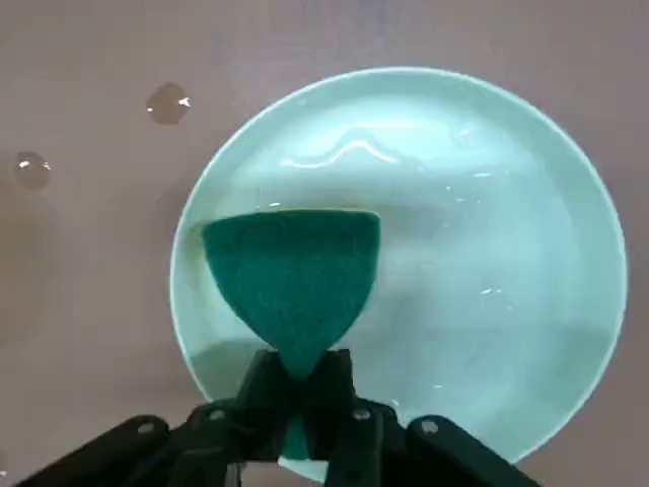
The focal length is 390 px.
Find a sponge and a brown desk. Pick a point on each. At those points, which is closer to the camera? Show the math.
Sponge: at (291, 280), depth ~ 13.1 cm
Brown desk: at (82, 253), depth ~ 18.6 cm
Compare the depths: 13.1 < 18.6
Closer to the camera: sponge
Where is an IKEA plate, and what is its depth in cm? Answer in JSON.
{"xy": [487, 253], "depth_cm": 16.8}
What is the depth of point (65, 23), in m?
0.163
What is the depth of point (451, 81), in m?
0.141
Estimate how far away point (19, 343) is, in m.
0.200
